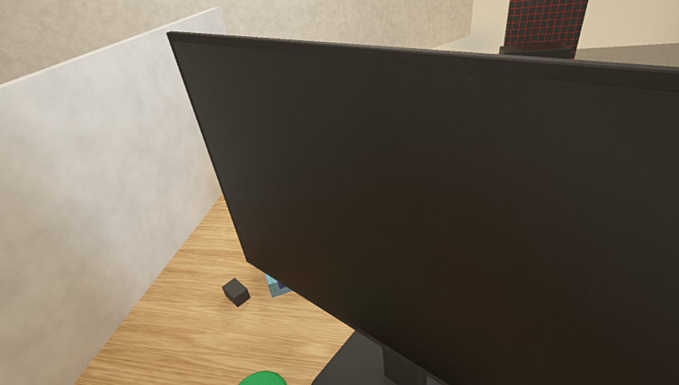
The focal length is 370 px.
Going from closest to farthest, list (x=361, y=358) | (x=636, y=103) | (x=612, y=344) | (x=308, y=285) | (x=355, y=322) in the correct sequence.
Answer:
(x=636, y=103) → (x=612, y=344) → (x=355, y=322) → (x=308, y=285) → (x=361, y=358)

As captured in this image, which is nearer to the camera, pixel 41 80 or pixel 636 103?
pixel 636 103

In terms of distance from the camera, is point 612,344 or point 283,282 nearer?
point 612,344

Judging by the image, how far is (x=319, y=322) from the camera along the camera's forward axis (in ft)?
2.09

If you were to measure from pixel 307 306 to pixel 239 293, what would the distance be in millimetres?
127

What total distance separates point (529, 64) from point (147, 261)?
767 mm

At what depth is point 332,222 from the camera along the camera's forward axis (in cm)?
40.3

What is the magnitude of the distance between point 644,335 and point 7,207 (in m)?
0.70

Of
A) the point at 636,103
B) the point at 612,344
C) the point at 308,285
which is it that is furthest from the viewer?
the point at 308,285

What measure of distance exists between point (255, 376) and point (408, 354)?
23.6 centimetres

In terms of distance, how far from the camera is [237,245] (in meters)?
0.83

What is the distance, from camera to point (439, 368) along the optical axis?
414mm

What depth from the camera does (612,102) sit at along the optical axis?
185mm

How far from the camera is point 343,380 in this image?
0.54 metres

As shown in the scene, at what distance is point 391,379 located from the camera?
20.77 inches

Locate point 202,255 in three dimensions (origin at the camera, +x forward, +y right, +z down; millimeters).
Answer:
(815, -304, 140)

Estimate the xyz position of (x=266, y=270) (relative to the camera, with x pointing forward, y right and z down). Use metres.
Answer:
(0.599, -0.120, 0.128)

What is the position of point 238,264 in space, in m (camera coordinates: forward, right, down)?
(0.779, -0.216, 0.153)

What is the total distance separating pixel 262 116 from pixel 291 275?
258 mm

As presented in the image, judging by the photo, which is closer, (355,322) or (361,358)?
(355,322)

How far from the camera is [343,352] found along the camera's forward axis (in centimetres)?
57.5

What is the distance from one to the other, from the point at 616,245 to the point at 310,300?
0.41m

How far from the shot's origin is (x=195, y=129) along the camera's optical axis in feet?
2.93
